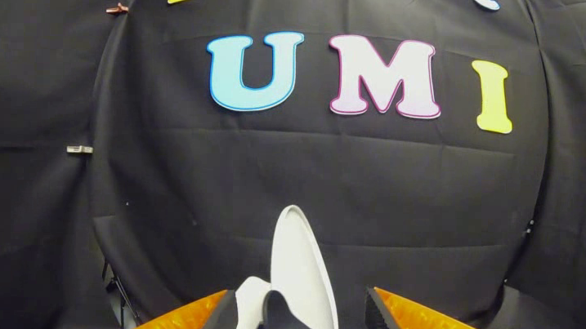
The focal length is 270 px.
In three-dimensional space, how far apart are pixel [327, 194] and pixel [158, 259]?
(A) 44.4 cm
(B) 116.8 cm
(C) 27.3 cm
(D) 72.0 cm
(D) 72.0 cm
What's the distance between pixel [362, 53] and pixel [179, 161]?
(A) 113.9 cm
(B) 73.9 cm
(B) 73.9 cm
Give me the depth of pixel [270, 138].
(A) 42.1 cm
(B) 59.2 cm
(C) 117.0 cm
(D) 83.2 cm
(D) 83.2 cm
How far into the scene is pixel [327, 194], counting from the camera?
(A) 40.6 cm
(B) 9.9 cm
(C) 82.2 cm
(D) 20.1 cm
(C) 82.2 cm
Tell me how far into the scene pixel [158, 259] sits, measured from the camera.
(A) 312.4 cm
(B) 167.8 cm
(C) 48.4 cm
(D) 90.1 cm
(D) 90.1 cm
dist pixel [326, 81] to pixel [225, 82]?
(A) 70.2 cm
(B) 33.1 cm
(B) 33.1 cm
distance camera pixel [362, 53]
(A) 113.3 cm
(B) 79.9 cm
(C) 160.7 cm
(B) 79.9 cm
Let me know the depth of pixel [326, 81].
(A) 173.3 cm
(B) 81.2 cm
(C) 253.3 cm
(D) 118.6 cm
(B) 81.2 cm
